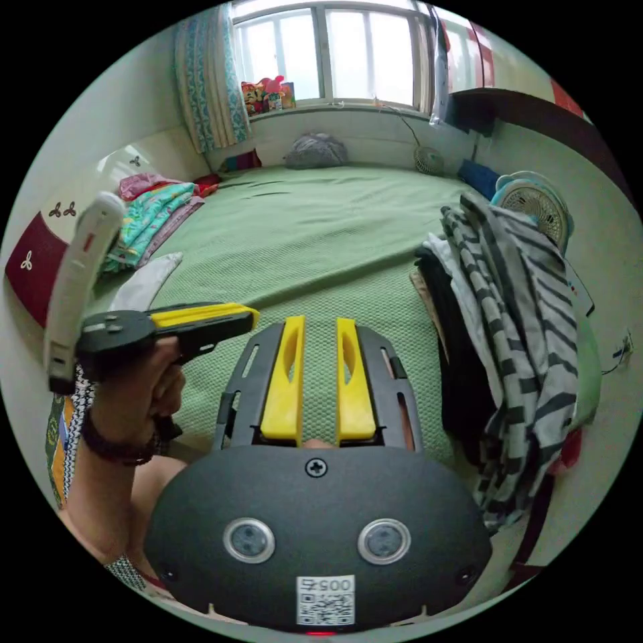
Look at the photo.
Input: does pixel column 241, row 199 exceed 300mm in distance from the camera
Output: yes
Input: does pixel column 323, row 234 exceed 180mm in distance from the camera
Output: yes
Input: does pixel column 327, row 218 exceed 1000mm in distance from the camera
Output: no
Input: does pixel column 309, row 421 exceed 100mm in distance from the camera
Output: yes
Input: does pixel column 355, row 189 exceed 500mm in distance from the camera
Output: yes
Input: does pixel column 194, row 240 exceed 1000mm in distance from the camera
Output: no
